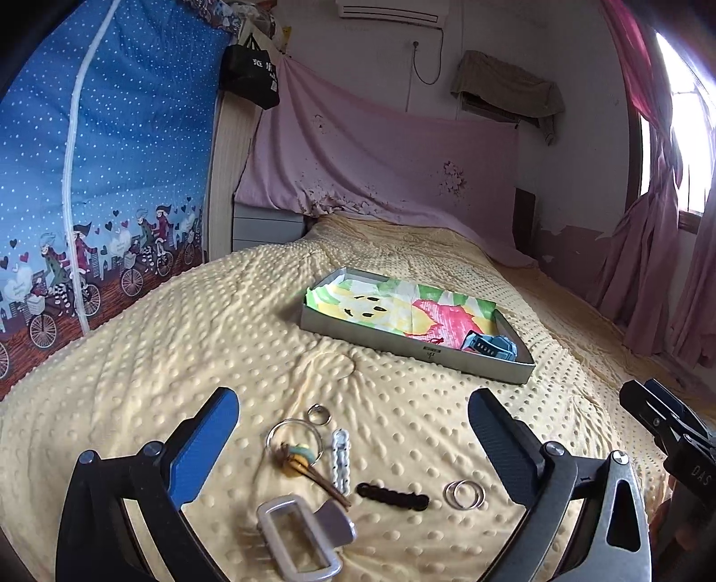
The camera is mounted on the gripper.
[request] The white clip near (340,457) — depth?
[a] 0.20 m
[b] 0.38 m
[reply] a
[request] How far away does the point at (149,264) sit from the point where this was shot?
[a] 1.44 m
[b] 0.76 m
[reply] b
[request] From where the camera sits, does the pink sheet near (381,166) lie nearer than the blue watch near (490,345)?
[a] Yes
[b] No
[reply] b
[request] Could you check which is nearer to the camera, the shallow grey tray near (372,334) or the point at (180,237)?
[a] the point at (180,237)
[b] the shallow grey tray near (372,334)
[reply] b
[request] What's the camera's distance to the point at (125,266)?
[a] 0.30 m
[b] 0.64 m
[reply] b
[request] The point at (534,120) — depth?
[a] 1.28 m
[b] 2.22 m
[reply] a
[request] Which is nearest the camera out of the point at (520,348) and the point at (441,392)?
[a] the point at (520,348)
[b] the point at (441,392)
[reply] b
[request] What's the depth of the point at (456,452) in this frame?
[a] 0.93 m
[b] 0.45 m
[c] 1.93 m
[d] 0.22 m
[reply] d
